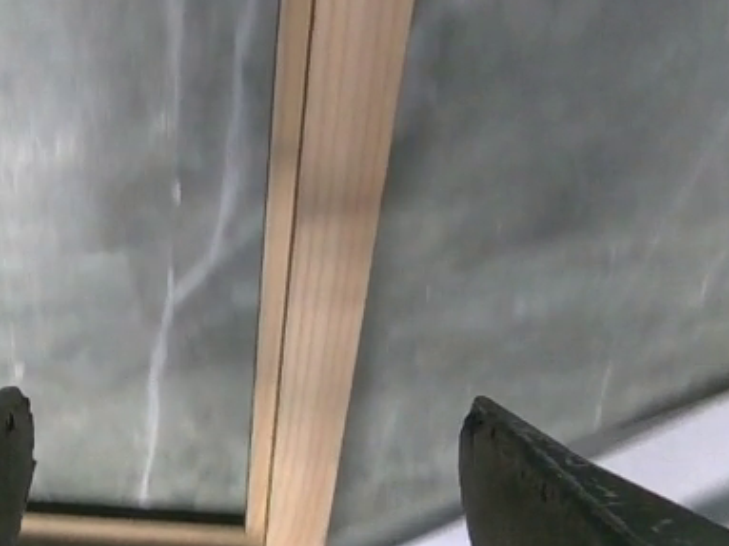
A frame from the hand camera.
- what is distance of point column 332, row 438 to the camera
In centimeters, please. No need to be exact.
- 17cm.
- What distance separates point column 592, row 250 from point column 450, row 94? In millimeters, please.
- 47mm.
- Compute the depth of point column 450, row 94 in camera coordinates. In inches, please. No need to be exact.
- 6in.
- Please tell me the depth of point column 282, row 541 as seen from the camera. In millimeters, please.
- 192mm.
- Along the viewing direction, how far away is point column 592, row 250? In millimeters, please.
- 174mm.
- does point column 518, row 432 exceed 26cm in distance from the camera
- No.
